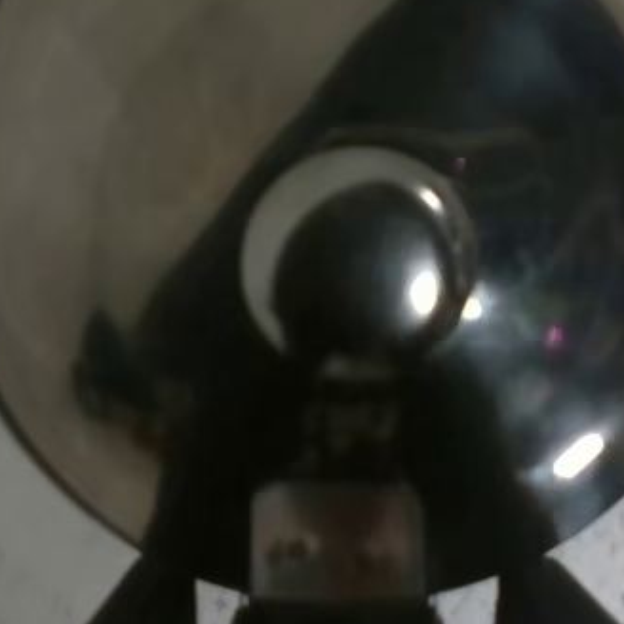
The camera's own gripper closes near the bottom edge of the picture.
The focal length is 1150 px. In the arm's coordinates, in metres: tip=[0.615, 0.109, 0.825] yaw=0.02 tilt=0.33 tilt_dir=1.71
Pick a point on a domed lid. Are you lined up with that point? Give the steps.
Domed lid: pixel (345, 242)
Where the gripper would land: (351, 596)
Gap right in the picture ≈ 0.000 m
Gap up in the picture ≈ 0.038 m
Picture right, in the arm's axes = (cos(yaw), sin(yaw)) = (cos(0.02), sin(0.02)) = (1.000, 0.020)
Picture up, in the arm's axes = (-sin(yaw), cos(yaw)) = (-0.020, 1.000)
Move = gap right × picture right + gap up × picture up = 0.000 × (1.000, 0.020) + 0.038 × (-0.020, 1.000) = (-0.001, 0.038) m
Target = tip + move = (0.615, 0.109) + (-0.001, 0.038) = (0.614, 0.147) m
Length of the move = √((-0.001)² + 0.038²) = 0.038 m
Lined up (within 0.02 m)? 0.038 ≥ 0.02, so no
